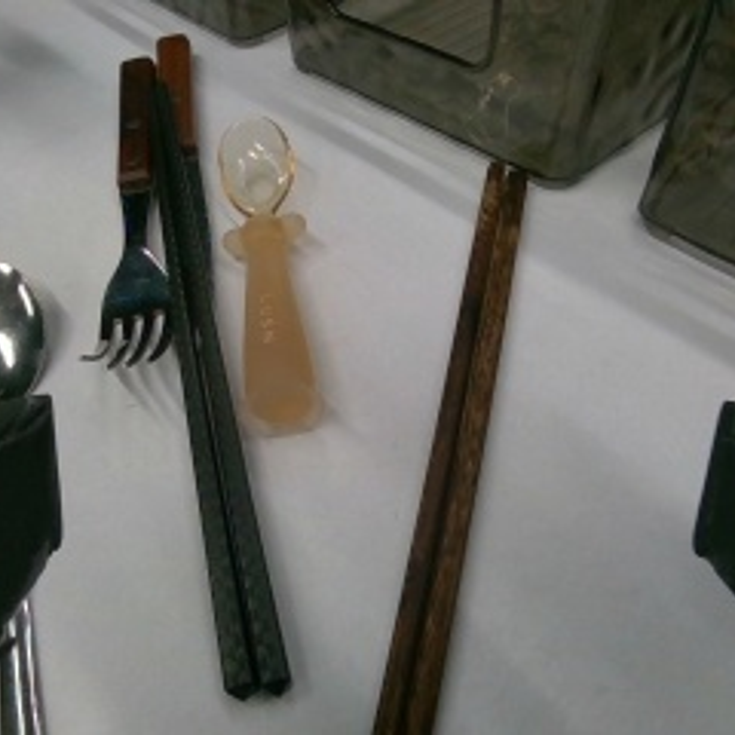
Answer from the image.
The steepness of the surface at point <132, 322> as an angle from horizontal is 7°.
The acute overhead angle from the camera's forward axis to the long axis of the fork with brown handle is 6°.
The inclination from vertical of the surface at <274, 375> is 68°.
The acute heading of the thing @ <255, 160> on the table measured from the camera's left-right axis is 79°.
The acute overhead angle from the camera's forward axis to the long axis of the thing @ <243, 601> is 11°.
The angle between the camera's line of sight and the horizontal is 50°.
